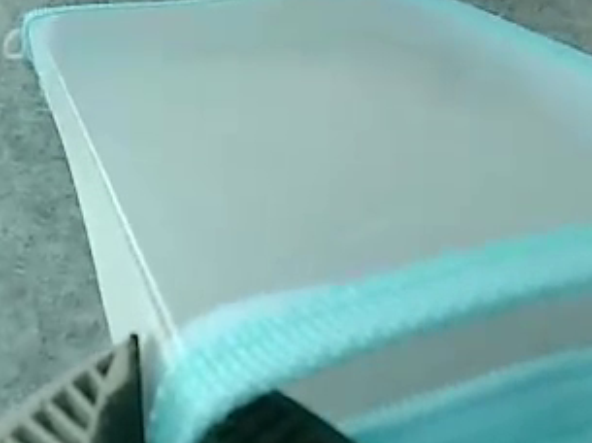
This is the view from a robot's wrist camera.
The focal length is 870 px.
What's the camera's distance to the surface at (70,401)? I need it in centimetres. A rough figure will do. 11 cm
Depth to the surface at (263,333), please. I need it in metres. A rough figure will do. 0.11 m
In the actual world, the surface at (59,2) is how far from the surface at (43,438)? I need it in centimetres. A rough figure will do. 24 cm
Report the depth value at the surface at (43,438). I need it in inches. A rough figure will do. 4 in
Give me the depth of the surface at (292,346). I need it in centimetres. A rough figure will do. 11 cm
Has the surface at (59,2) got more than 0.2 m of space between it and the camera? yes
